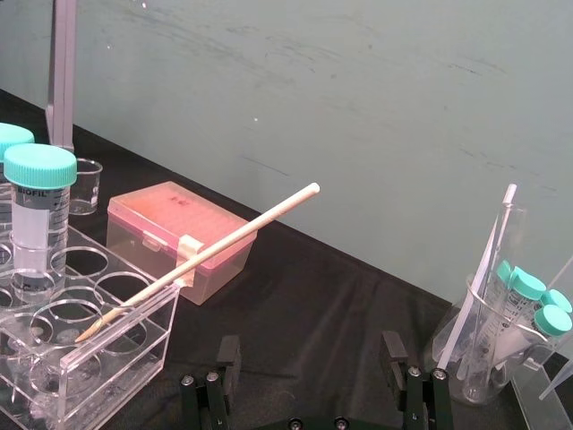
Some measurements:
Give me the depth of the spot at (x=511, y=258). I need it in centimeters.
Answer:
Close to 28.6 cm.
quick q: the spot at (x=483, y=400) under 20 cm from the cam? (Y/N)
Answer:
N.
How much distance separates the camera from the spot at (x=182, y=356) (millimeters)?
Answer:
Maybe 262 mm.
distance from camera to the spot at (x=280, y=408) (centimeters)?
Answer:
Approximately 25.1 cm.
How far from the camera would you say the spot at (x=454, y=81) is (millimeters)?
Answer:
616 mm, roughly.
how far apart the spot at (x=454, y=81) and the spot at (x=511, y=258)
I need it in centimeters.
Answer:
Straight line: 44.4 cm.
